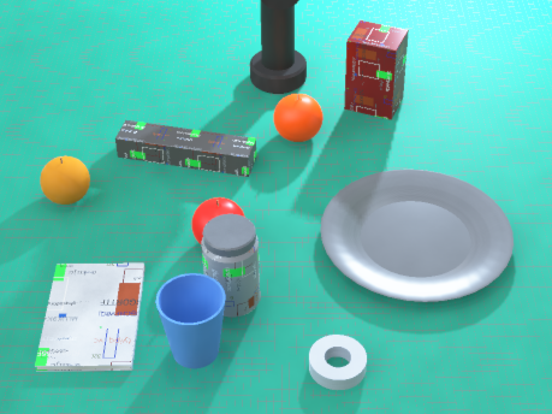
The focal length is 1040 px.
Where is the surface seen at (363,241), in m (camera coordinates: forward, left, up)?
(1.408, -0.118, -0.046)

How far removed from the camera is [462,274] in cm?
135.3

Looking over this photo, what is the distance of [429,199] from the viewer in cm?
146.6

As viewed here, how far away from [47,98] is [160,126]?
0.239 m

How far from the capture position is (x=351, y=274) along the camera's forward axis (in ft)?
4.415

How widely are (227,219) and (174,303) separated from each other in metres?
0.120

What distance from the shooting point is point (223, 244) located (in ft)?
4.059

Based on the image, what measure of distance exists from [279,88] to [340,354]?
0.538 meters

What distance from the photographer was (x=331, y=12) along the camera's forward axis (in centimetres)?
184.2

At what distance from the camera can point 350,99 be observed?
161.3cm

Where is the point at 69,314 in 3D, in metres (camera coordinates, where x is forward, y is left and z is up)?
(1.307, 0.261, -0.136)

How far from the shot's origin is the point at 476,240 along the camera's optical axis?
1.404 metres

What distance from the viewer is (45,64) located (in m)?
1.736

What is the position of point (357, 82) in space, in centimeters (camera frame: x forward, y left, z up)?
(158.7, -12.5, 19.0)

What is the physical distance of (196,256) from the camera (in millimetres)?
1395
